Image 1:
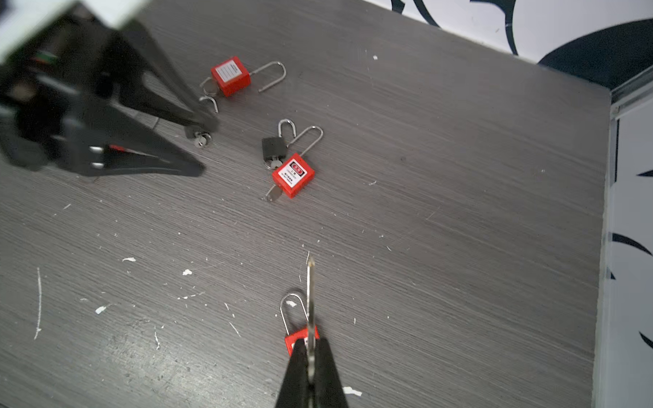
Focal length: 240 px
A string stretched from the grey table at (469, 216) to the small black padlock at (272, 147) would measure 296 millimeters.
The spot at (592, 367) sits 324 millimeters from the camera.
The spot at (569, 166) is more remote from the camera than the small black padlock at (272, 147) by 63 millimeters.
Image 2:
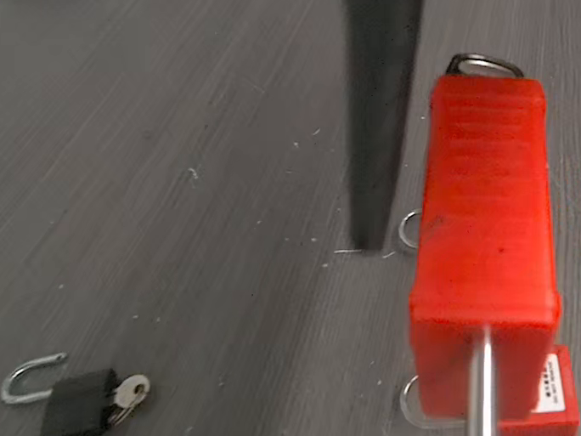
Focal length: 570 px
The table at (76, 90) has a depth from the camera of 549 millimeters.
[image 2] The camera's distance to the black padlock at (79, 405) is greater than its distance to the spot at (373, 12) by 268 millimeters.
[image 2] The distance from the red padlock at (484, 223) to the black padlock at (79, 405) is 307 millimeters.
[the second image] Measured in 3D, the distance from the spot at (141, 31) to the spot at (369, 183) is 547 millimeters.
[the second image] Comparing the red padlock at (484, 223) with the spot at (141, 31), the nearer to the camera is the red padlock at (484, 223).
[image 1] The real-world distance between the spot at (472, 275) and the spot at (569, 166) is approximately 242 millimeters.
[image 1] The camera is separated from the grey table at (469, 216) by 364 millimeters.
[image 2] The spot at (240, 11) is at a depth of 578 millimeters.
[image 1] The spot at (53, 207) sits 300 millimeters from the camera.
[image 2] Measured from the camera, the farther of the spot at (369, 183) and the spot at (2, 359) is the spot at (2, 359).
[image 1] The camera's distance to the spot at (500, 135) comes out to 411 millimeters.
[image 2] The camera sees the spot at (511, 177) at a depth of 82 millimeters.
